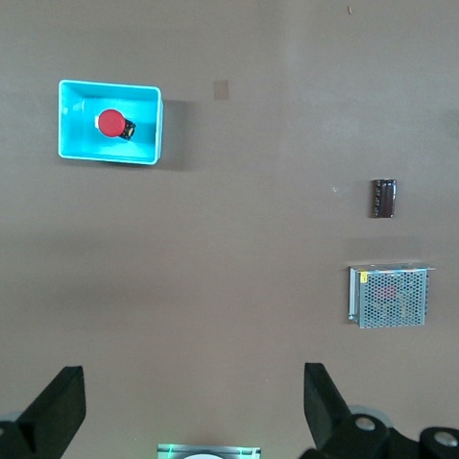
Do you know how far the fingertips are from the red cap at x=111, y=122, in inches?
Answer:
17.5 in
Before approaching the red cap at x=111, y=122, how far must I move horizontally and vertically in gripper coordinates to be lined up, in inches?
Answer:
5.6 in left, 7.3 in up
